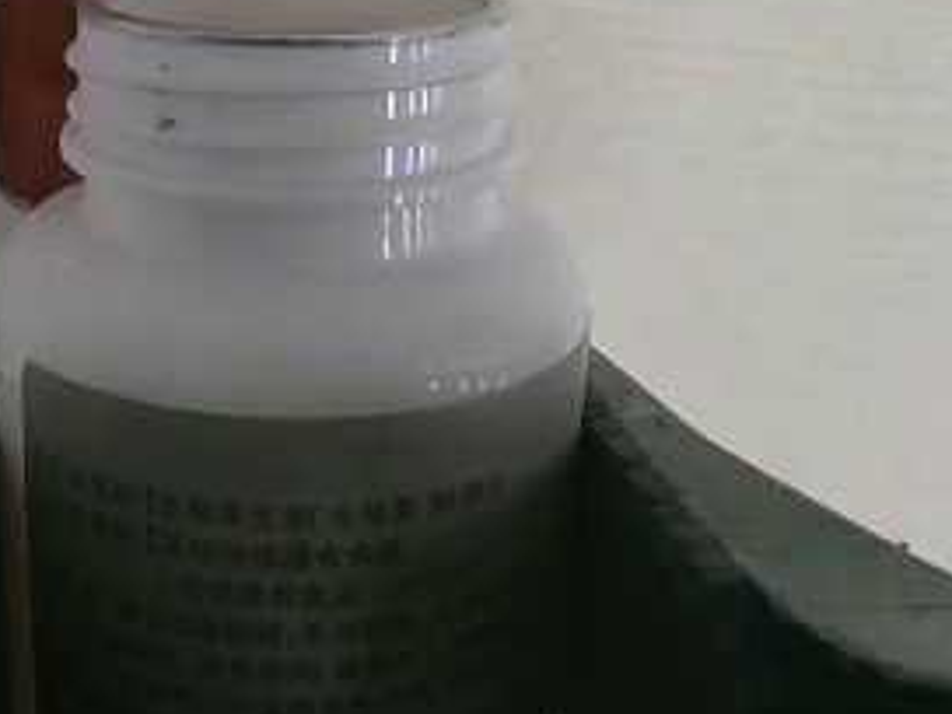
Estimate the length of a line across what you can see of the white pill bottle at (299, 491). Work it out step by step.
Physical size ≈ 4.5 cm
Edges: (1, 491), (568, 491)
Size in the image = 568 - 1 = 567 px
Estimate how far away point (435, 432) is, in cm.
9.7
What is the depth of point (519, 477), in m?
0.103
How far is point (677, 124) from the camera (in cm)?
18.1
